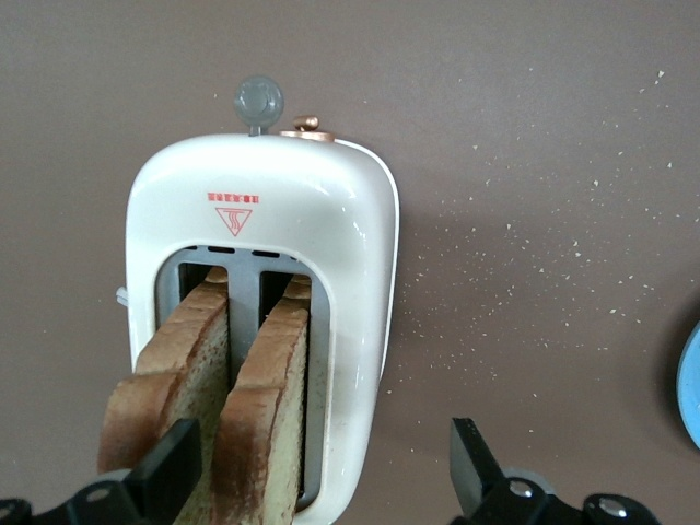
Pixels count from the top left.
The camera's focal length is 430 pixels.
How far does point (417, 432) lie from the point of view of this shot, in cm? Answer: 39.1
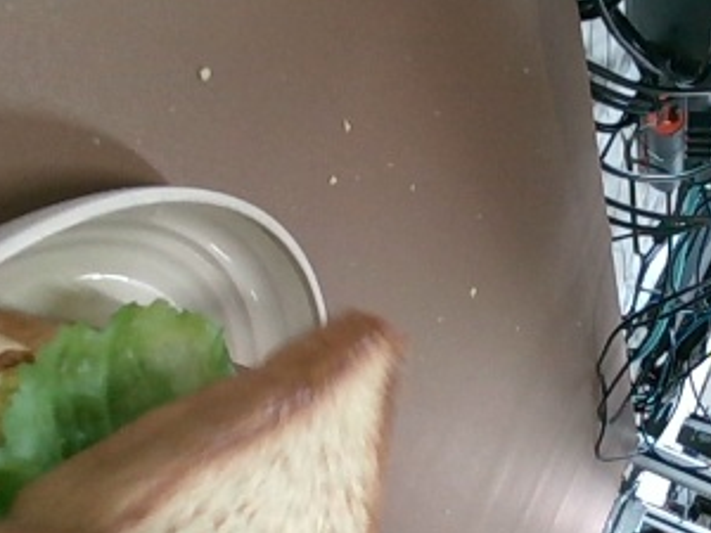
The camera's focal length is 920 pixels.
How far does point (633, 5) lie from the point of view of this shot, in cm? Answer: 56.5
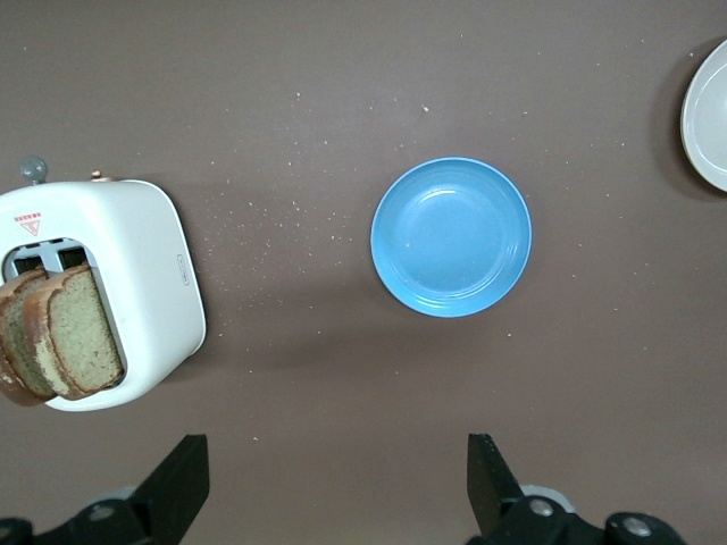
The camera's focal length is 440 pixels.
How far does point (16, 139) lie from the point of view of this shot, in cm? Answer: 52.9
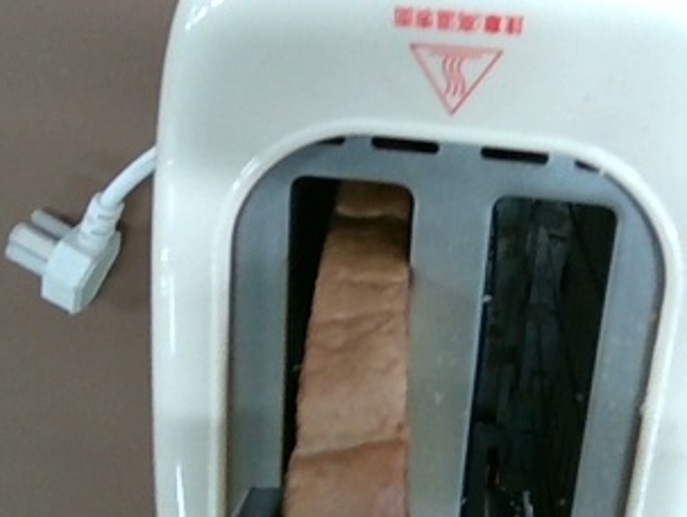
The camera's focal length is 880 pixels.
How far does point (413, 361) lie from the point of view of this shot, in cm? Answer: 19.0
